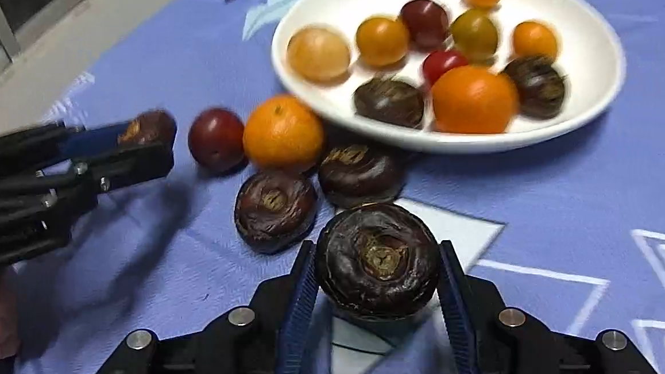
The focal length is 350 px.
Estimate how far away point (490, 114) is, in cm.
16.1
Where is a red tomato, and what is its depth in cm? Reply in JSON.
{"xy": [441, 61], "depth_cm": 20.1}
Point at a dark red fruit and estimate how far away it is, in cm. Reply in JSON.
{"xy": [215, 136], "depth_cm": 18.1}
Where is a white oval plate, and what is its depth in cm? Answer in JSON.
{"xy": [591, 61], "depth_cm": 21.5}
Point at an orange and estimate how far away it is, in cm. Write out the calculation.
Position in the image: (476, 100)
Edges: (432, 99), (518, 99)
Apparent size = 518 − 432 = 86 px
True size ≈ 4.3 cm
Distance from the camera = focal length × true size ÷ apparent size = 350 × 4.3 ÷ 86 = 17.5 cm
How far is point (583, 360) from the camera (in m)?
0.065
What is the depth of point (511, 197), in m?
0.174
